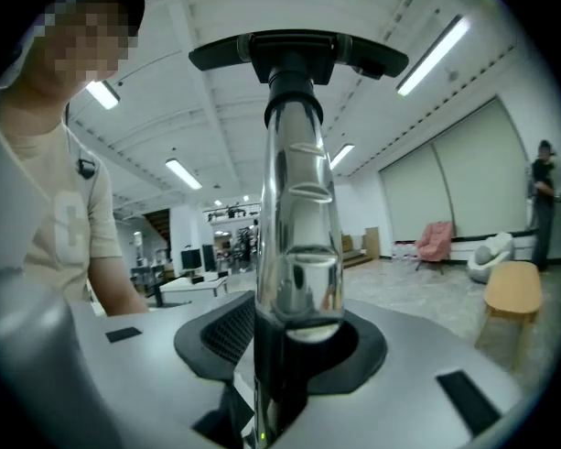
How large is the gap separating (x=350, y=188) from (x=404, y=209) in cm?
213.7

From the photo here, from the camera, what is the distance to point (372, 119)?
187.0cm

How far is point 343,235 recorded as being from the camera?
15.775 feet

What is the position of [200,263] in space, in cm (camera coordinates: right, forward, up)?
(-214.6, 335.0, -105.2)

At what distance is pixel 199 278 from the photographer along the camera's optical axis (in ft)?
4.308

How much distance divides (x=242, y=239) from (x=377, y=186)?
14.751ft

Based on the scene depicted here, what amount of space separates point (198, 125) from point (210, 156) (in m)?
0.765

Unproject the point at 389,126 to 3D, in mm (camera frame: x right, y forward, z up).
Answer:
(2194, 2025, 1955)

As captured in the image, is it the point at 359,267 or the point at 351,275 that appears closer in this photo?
the point at 351,275

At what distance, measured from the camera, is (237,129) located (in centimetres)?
182.9

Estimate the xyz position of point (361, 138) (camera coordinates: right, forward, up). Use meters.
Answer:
(1.722, 2.453, 1.823)

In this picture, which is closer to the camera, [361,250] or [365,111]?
[365,111]

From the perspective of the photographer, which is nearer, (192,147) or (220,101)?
(220,101)

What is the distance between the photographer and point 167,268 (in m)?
3.456

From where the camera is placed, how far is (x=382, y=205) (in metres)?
3.452

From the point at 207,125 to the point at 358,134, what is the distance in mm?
2732

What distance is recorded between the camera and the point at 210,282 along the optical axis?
4.233 feet

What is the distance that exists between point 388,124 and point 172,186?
506.8cm

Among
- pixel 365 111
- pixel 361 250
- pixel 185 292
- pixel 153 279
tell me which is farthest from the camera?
pixel 361 250

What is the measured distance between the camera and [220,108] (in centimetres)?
138.2

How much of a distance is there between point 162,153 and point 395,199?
210.02 inches

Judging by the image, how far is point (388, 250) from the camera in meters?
3.356

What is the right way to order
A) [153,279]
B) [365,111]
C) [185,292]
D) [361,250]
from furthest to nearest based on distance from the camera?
[361,250], [153,279], [365,111], [185,292]
